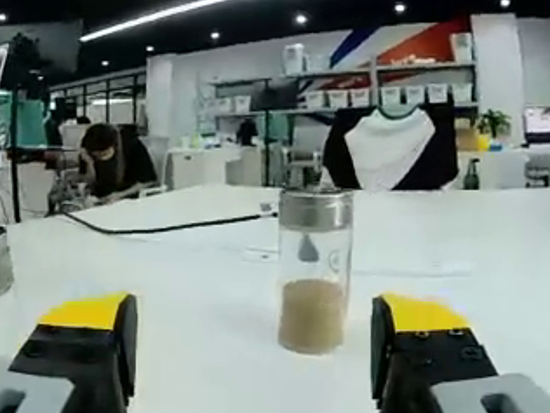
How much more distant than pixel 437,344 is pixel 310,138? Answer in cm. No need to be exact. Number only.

507

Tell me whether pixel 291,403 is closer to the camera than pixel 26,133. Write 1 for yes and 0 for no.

1

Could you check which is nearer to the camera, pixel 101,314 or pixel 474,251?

pixel 101,314

